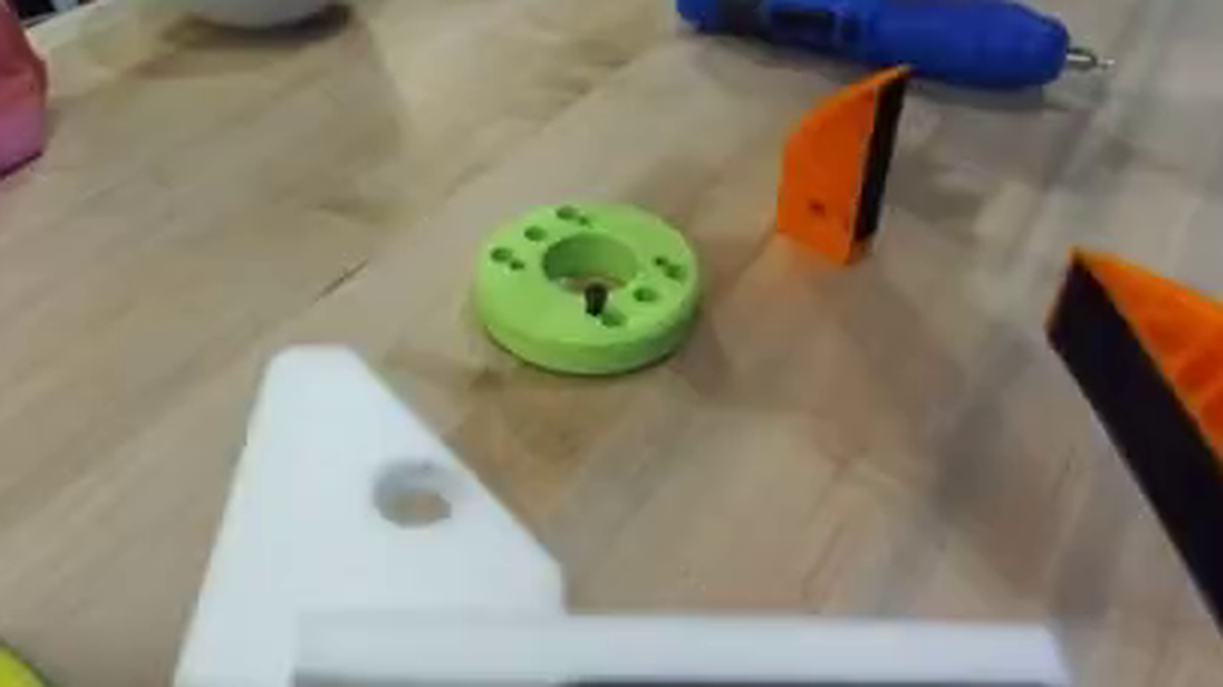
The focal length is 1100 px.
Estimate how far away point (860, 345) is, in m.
0.423
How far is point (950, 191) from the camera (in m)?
0.504
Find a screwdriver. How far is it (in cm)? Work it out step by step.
Location: (977, 40)
Edges: (680, 1), (1104, 59)
Apparent span = √((1104 - 680)² + (59 - 1)²) = 428 px
Actual span ≈ 22.5 cm
Distance = focal length · actual span / apparent span = 1100 · 22.5 / 428 = 57.8 cm
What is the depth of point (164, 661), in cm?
31.9
